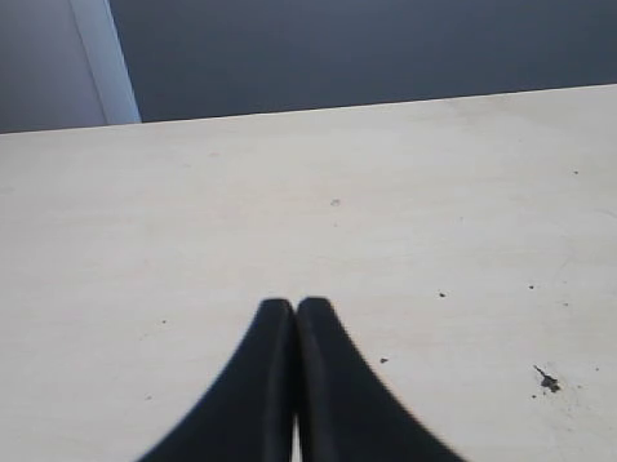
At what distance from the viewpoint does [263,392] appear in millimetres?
86

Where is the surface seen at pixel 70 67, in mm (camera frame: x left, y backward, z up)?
(383, -997, 262)

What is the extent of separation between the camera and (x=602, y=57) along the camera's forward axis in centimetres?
96.7

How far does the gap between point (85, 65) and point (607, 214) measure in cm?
81.4

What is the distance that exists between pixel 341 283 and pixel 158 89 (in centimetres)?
67.8

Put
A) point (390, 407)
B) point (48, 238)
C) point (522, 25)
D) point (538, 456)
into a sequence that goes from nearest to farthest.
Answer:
point (390, 407) < point (538, 456) < point (48, 238) < point (522, 25)

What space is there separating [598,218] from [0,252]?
0.468 m

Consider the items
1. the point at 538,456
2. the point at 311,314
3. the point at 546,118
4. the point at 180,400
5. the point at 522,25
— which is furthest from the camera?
the point at 522,25

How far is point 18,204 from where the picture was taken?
1.914 feet

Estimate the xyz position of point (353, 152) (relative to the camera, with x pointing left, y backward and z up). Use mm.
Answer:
(-43, -607, 75)

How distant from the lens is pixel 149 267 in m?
0.481

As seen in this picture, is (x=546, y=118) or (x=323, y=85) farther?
(x=323, y=85)

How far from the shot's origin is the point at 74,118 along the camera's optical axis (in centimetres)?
104.5

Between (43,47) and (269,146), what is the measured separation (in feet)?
1.797

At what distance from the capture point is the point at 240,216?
0.529 metres

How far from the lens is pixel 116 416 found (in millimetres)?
366

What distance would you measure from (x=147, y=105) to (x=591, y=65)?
70.0 cm

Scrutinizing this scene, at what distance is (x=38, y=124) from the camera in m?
1.051

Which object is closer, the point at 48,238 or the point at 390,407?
the point at 390,407

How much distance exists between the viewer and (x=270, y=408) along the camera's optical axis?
83 mm

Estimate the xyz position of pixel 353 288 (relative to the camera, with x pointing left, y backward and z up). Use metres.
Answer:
(-0.030, -0.437, -0.039)

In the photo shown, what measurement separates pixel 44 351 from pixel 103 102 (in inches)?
27.72

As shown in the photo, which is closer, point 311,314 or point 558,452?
point 311,314
